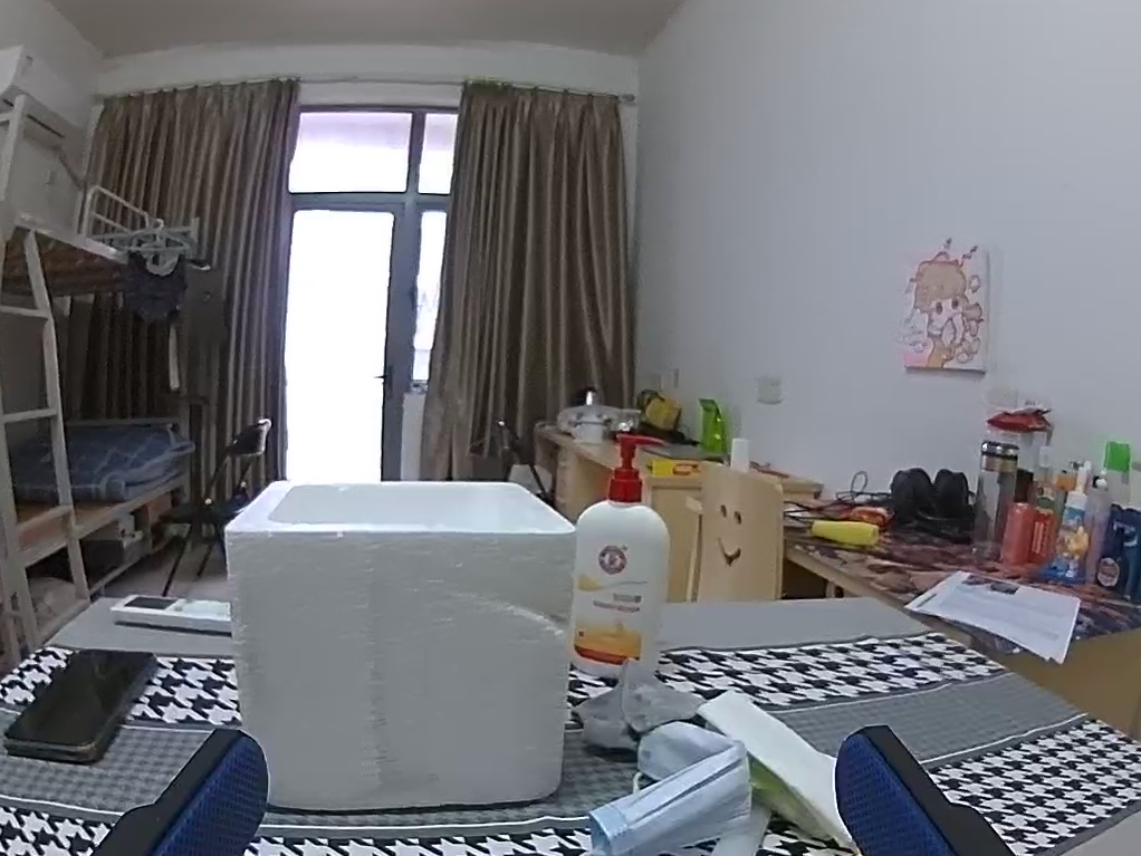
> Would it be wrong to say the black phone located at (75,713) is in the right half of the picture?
yes
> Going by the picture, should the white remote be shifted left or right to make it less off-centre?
right
